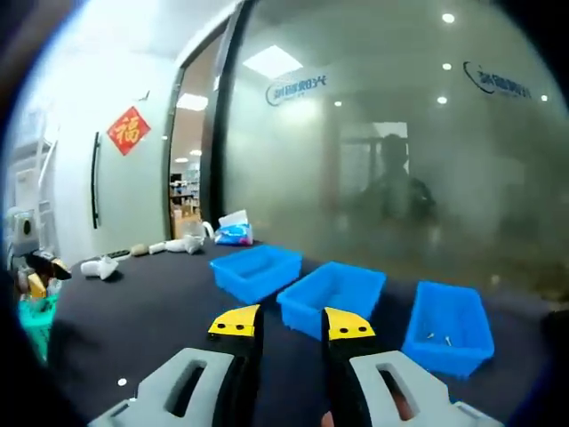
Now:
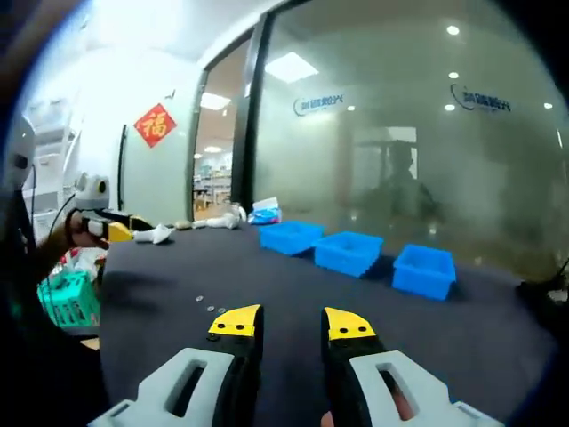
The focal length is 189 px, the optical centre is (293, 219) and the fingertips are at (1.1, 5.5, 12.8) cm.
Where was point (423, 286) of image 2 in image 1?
[446, 362]
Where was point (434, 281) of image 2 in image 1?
[463, 357]
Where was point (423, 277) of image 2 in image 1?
[449, 353]
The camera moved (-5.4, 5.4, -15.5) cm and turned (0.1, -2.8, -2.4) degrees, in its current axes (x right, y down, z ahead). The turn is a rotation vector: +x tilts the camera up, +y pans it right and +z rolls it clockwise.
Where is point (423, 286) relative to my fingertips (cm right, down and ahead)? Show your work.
Match in image 1: (446, 362)
Lens distortion: too large to triangulate
Estimated depth ≈ 25.3 cm
Right of the camera ≈ 22.3 cm
Down from the camera ≈ 11.5 cm
Offset = (right, down, depth) - fingertips = (22.3, 11.5, 25.3) - (1.1, 5.5, 12.8) = (21.2, 6.0, 12.5) cm
Would the fingertips close on that exact spot? no
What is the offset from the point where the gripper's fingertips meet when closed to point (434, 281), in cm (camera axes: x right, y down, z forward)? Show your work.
Match in image 1: (463, 357)
Lens distortion: too large to triangulate
Estimated depth ≈ 23.9 cm
Right of the camera ≈ 23.6 cm
Down from the camera ≈ 10.4 cm
Offset = (right, down, depth) - fingertips = (23.6, 10.4, 23.9) - (1.1, 5.5, 12.8) = (22.5, 4.9, 11.1) cm
Would the fingertips close on that exact spot? no
